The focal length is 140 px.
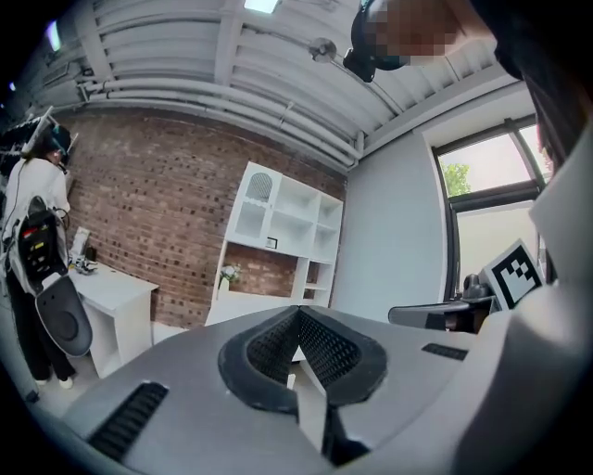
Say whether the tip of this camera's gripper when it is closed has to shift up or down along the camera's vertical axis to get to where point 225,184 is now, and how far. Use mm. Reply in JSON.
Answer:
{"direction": "up", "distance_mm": 540}

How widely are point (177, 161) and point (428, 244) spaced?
2.28 metres

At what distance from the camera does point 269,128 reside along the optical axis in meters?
1.26

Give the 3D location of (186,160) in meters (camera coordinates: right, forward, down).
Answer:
(-1.059, 1.032, -0.722)

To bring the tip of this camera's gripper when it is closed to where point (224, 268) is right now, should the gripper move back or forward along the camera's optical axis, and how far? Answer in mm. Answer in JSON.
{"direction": "forward", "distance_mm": 900}

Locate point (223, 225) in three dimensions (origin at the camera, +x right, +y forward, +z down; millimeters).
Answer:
(-664, 1169, -87)

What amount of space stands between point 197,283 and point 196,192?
806 mm

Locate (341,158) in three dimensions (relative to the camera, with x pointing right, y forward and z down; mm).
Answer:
(518, 1505, -923)

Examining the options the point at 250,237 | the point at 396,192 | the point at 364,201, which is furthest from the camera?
the point at 364,201

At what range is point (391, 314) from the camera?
15.3 centimetres

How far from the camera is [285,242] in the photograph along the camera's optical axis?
134.4cm

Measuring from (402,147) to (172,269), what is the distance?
98.99 inches

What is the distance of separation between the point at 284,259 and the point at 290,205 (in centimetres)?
54.9

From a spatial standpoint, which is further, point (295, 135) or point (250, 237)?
point (295, 135)

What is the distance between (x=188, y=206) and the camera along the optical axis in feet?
3.41

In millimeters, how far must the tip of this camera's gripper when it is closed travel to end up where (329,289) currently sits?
1257

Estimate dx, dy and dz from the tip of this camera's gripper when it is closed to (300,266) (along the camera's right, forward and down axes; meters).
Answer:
(0.018, 1.173, 0.236)

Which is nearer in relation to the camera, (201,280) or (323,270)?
(201,280)

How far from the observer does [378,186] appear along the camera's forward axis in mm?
1394

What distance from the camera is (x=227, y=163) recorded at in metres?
1.21

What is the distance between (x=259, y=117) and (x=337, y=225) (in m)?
1.34

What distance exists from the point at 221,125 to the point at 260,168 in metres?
0.87

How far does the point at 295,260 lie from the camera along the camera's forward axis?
4.738 feet

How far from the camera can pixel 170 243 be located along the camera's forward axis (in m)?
0.95

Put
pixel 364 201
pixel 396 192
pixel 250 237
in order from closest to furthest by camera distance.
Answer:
pixel 250 237 < pixel 396 192 < pixel 364 201

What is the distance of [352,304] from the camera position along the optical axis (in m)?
1.35

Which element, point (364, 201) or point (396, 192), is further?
point (364, 201)
